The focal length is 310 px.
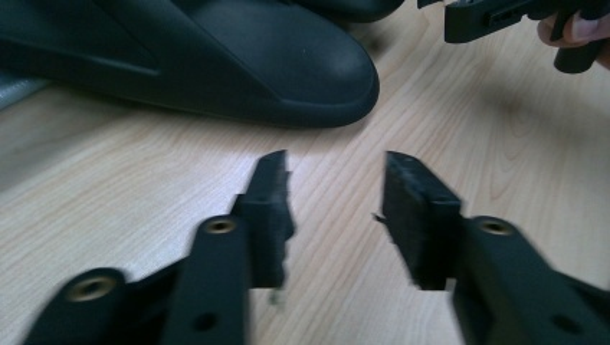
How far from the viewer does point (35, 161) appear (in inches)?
5.91

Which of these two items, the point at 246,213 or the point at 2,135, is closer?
the point at 246,213

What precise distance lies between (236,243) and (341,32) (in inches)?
7.31

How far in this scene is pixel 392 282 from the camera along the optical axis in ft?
0.56

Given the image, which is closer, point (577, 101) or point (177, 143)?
point (177, 143)

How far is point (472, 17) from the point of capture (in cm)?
17.0

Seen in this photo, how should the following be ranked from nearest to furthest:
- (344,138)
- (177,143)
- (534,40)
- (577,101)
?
(177,143)
(344,138)
(577,101)
(534,40)

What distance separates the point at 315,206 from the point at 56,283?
0.12 meters

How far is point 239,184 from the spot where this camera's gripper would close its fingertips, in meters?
0.08

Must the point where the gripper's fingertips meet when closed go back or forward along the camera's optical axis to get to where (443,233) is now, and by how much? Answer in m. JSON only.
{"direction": "back", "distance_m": 0.035}

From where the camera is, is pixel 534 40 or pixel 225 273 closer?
pixel 225 273

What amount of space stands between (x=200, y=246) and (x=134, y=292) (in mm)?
16

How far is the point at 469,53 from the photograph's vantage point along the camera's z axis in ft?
0.97

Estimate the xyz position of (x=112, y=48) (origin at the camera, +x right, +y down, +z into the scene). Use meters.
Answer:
(-0.091, -0.059, 0.147)

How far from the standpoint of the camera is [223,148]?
0.18 meters

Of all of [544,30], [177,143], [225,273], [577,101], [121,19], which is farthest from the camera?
[577,101]

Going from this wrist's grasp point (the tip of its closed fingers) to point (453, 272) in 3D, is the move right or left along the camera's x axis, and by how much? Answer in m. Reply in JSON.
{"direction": "right", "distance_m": 0.028}

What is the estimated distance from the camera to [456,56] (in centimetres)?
28.7

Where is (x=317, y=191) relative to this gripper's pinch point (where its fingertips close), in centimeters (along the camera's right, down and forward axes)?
(-0.3, 0.9, 7.2)

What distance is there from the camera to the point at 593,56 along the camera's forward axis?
0.783 feet

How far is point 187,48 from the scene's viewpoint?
0.488ft

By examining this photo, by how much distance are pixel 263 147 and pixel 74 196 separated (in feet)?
0.32

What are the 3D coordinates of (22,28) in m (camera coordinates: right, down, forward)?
(-0.127, -0.065, 0.139)

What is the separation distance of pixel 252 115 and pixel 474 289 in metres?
0.14

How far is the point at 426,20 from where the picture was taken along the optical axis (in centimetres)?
30.2

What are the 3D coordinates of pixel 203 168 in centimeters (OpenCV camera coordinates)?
(-5.6, -0.2, 17.1)

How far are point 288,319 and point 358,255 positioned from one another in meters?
0.05
